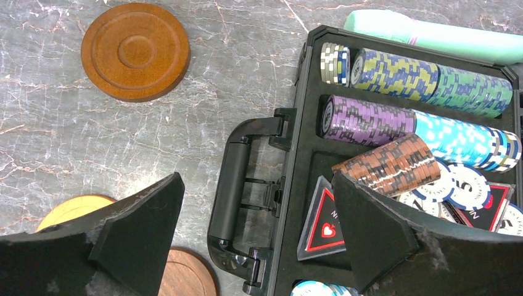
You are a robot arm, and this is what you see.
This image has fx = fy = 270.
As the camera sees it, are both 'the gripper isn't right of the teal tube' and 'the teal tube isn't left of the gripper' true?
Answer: yes
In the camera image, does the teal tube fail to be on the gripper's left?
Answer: yes
